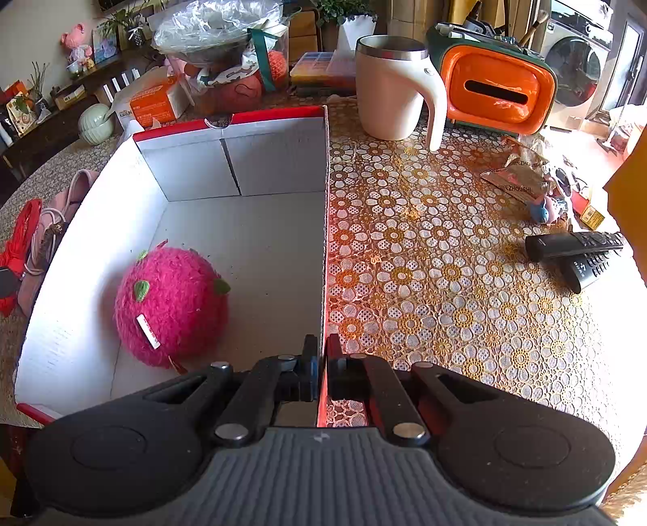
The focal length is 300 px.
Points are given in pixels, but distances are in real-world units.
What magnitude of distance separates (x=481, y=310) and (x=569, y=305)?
3.64 inches

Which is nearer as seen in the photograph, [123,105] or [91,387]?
[91,387]

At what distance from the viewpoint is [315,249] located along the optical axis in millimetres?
264

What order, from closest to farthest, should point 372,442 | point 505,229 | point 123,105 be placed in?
1. point 372,442
2. point 505,229
3. point 123,105

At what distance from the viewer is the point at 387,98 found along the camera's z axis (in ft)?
0.961

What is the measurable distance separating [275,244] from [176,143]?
14.2 centimetres

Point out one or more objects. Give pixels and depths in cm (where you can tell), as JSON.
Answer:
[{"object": "orange tissue holder", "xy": [495, 89]}, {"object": "white mug", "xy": [394, 93], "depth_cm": 28.4}]

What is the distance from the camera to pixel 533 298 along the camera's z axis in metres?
0.218

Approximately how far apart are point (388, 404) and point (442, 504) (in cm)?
3.2

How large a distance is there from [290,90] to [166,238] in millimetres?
314

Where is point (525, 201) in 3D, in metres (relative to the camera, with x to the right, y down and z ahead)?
(0.206, -0.078, 0.273)

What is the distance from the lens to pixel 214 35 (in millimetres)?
277

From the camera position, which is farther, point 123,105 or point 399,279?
point 123,105

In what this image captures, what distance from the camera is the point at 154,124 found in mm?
400

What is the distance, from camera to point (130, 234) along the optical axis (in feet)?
0.813

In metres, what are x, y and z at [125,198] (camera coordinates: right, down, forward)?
(-0.206, -0.074, 0.236)

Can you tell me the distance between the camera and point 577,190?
0.275 m

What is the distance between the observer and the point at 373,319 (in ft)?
0.738
